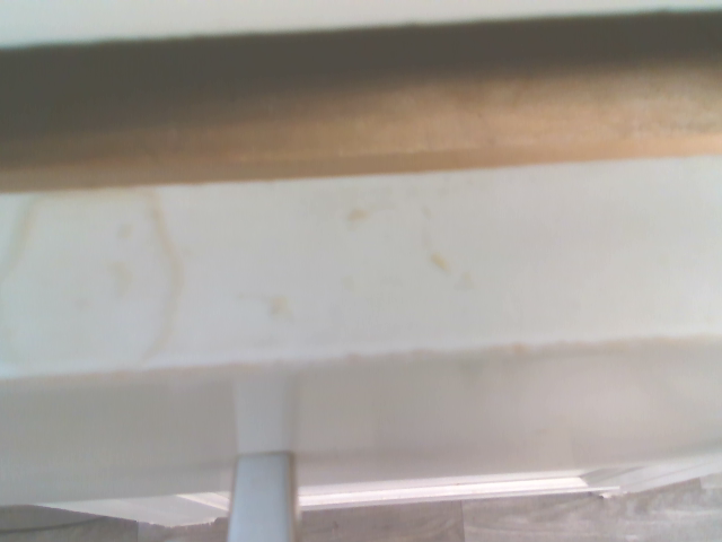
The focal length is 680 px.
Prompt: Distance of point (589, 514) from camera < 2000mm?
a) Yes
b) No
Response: a

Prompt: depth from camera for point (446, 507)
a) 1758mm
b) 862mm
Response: b

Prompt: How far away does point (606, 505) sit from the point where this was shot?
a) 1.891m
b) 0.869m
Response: b

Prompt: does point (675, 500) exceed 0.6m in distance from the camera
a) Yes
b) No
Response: a

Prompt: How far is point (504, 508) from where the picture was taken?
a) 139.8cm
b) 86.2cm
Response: b

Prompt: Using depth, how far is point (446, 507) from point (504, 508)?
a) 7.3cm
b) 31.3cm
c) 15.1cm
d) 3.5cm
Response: a

